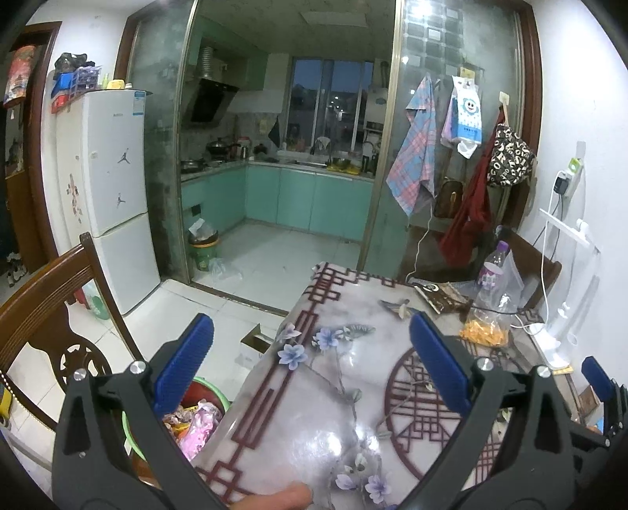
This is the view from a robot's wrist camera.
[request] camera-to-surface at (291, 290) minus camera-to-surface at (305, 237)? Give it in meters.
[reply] About -0.89 m.
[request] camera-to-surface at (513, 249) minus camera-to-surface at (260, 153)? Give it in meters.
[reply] About -2.09 m.
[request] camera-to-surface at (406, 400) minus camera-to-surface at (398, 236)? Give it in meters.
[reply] About -0.85 m.
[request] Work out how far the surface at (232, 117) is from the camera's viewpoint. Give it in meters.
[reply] I'd say 2.89 m.
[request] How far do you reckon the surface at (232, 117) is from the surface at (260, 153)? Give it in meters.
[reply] It's about 0.75 m.
